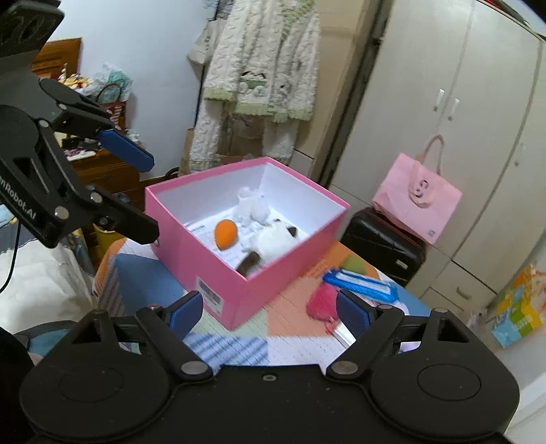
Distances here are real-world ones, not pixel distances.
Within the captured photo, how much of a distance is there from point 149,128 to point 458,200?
5.465ft

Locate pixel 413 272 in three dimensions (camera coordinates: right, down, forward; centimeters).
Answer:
(57.0, 13.7, 88.9)

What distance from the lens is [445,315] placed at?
3.07 inches

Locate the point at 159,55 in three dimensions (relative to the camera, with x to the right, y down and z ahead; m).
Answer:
(-0.623, -1.031, 1.073)

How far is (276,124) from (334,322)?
114.5 cm

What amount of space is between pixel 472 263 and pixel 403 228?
424 millimetres

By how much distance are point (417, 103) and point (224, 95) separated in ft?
2.580

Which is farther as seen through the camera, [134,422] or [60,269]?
[60,269]

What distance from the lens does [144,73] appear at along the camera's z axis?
3.578 ft

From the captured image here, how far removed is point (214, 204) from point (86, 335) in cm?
42.3

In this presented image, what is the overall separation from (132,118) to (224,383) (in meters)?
1.593

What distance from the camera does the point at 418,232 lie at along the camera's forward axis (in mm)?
880

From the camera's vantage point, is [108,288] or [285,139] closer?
[108,288]

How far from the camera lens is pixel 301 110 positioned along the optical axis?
110.7cm

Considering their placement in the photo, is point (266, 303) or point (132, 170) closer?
point (266, 303)

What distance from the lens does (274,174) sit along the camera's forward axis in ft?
1.745

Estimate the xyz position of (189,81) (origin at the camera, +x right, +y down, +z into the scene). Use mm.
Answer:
(-497, -975, 1324)

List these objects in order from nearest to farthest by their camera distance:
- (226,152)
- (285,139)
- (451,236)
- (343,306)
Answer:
(343,306)
(451,236)
(285,139)
(226,152)

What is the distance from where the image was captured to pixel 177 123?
4.827 ft

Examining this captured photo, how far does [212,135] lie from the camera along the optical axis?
103.9 centimetres

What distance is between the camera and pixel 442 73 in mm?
694

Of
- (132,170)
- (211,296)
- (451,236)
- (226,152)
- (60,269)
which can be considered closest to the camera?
(211,296)

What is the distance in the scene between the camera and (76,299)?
547 millimetres
